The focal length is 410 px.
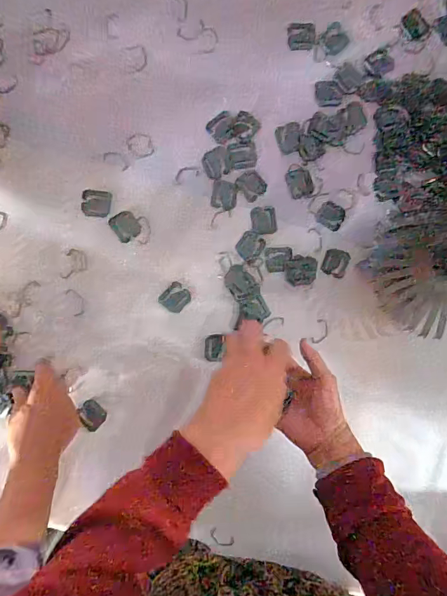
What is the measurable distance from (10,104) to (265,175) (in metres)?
0.35

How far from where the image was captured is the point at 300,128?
568mm

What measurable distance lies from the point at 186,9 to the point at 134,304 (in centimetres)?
40.7

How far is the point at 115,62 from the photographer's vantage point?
0.55 metres

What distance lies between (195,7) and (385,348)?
0.54 meters

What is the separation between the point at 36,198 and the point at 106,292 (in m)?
0.15

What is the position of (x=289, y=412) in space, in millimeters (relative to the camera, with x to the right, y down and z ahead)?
(77, 134, 475)

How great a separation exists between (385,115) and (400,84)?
50 mm

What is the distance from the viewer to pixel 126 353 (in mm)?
571

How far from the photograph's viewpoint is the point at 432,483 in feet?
1.95

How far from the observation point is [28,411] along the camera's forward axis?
0.47 metres

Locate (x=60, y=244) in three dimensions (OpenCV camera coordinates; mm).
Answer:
(-222, -72, 550)

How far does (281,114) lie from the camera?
56.4cm

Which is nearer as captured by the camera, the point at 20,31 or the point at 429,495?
the point at 20,31

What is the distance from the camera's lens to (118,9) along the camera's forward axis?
54.2cm

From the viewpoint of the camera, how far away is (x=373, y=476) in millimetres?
408

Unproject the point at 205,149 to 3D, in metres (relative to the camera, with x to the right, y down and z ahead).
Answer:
(-0.025, -0.206, 0.562)

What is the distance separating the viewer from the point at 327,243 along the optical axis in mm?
585

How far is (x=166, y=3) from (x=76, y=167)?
25.0 centimetres
